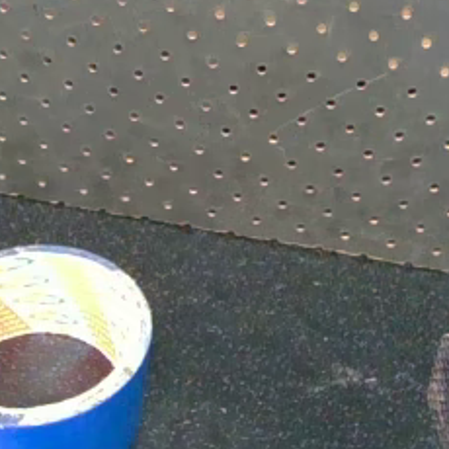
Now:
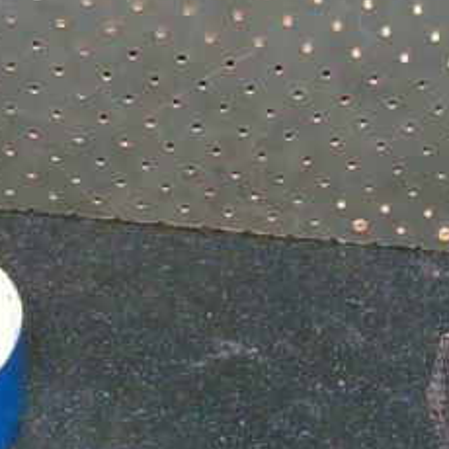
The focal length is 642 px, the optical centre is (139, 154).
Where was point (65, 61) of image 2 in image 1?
[192, 73]
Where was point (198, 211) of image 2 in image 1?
[313, 232]
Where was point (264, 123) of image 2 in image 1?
[391, 147]
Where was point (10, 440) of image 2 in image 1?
[130, 445]
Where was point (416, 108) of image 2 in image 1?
out of view
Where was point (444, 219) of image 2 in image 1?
out of view
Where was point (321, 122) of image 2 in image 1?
out of view
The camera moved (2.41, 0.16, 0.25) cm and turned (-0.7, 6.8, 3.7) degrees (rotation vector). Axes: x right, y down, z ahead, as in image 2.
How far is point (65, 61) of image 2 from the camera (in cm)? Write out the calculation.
Match in image 1: (192, 73)
Lens distortion: small
Corrected for the turn = (192, 73) rotated by (0.7, -6.8, -3.7) degrees = (110, 64)
Disparity in x = 110 - 65 = 45 px
Pixels from centre = 110 - 139 = -29 px
Depth = (focal length × move right - pixels from centre × move ahead) / disparity = (642 × 2.41 - (-29) × 0.25) / 45 = (1547.22 - (-7.25)) / 45 = 1554.47 / 45 = 34.5 cm
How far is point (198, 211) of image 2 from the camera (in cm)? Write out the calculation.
Match in image 1: (313, 232)
Lens distortion: small
Corrected for the turn = (313, 232) rotated by (0.7, -6.8, -3.7) degrees = (238, 214)
Disparity in x = 238 - 198 = 40 px
Pixels from centre = 238 - 139 = 99 px
Depth = (focal length × move right - pixels from centre × move ahead) / disparity = (642 × 2.41 - 99 × 0.25) / 40 = (1547.22 - 24.75) / 40 = 1522.47 / 40 = 38.1 cm
